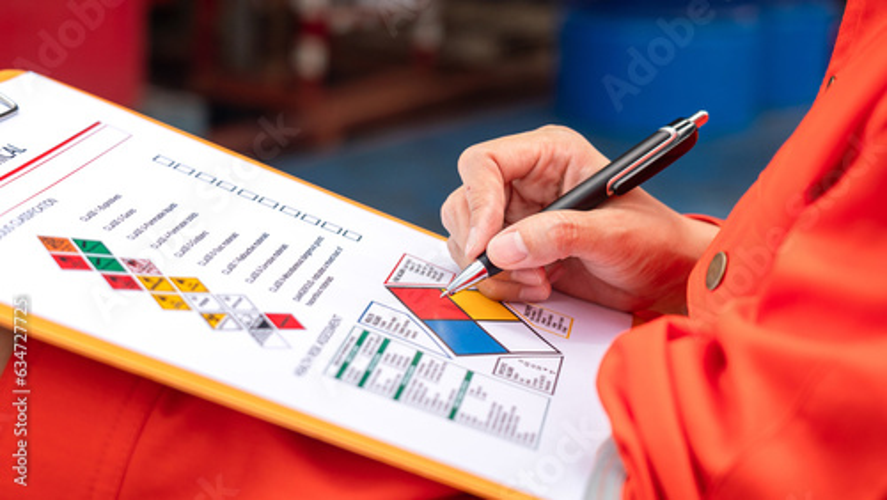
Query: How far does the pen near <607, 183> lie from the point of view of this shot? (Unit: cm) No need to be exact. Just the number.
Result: 53
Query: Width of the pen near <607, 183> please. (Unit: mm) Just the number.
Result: 11
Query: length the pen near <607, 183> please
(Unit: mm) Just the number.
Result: 132
